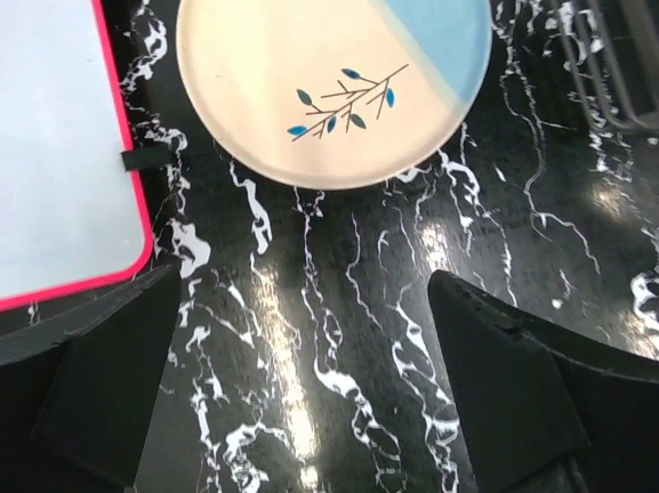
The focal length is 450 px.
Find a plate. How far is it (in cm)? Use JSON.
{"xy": [334, 59], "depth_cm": 30.0}
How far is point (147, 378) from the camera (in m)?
0.118
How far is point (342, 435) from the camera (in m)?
0.309
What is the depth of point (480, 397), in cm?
10.5
